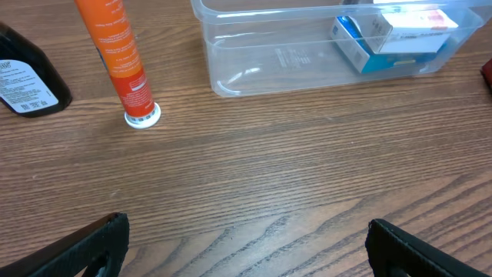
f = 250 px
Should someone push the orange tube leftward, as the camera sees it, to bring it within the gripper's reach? no
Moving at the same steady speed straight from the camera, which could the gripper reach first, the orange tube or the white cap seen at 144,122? the orange tube
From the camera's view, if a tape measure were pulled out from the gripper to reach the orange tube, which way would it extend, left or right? left
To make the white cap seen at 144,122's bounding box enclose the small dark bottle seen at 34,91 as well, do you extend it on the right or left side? left
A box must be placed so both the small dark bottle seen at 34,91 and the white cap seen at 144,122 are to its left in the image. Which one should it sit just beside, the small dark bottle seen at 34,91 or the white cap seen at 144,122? the white cap
